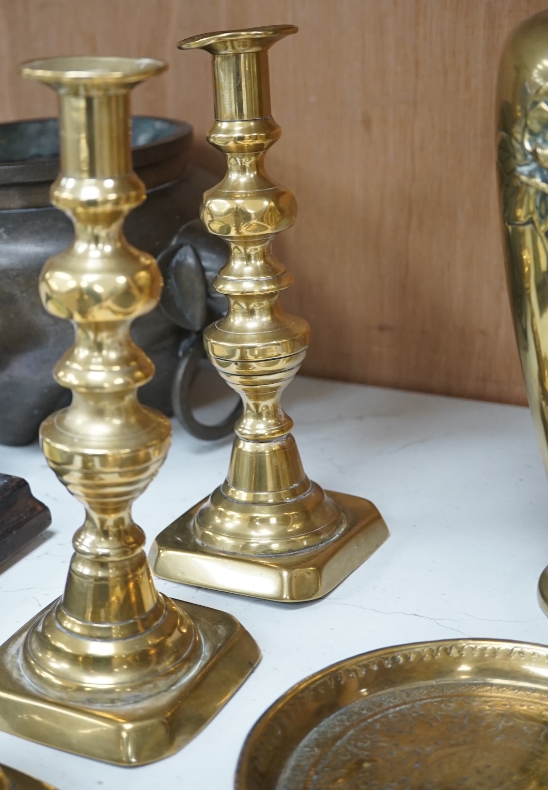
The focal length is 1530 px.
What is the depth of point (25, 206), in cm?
79.6
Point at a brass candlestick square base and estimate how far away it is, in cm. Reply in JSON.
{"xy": [272, 567], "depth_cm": 69.1}
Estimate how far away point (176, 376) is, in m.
0.84
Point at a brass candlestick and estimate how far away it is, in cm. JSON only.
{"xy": [257, 365], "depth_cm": 69.9}
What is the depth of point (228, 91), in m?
0.67
